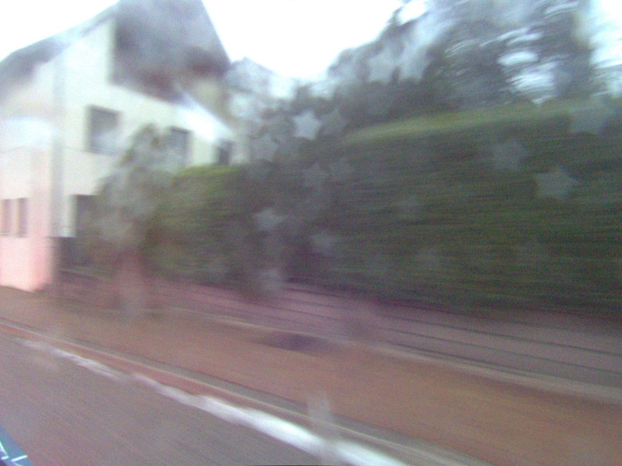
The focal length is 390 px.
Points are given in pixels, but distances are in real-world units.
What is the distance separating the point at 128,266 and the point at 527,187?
614cm

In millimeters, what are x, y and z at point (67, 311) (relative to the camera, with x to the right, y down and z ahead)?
(-6435, 2016, 9982)

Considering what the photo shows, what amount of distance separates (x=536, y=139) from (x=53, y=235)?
29.2 feet

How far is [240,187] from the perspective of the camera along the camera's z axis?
18.1ft

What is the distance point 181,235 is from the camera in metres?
6.22

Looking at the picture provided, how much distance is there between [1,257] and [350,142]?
11540 millimetres

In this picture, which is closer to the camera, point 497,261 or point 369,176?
point 497,261

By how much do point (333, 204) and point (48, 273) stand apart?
8906 millimetres

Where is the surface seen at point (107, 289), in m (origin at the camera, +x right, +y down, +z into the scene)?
(-3.84, 1.04, 7.18)

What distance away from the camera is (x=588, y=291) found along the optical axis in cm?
322

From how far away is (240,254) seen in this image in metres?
5.55

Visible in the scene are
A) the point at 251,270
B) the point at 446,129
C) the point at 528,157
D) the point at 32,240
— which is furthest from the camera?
the point at 32,240

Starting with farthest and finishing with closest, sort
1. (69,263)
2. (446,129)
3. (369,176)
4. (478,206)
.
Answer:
(69,263)
(369,176)
(446,129)
(478,206)

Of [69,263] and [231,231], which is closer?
[231,231]

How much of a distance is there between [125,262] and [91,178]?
511cm

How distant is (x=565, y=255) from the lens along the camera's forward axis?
323cm

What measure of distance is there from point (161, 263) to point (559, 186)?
5.80m

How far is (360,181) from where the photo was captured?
4.41 m

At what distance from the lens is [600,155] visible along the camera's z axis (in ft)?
10.3

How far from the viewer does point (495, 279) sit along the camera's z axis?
3553 mm

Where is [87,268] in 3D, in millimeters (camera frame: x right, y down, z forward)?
(-5420, 847, 9190)

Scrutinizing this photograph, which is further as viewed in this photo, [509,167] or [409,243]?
[409,243]

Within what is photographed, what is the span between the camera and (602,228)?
3.10m
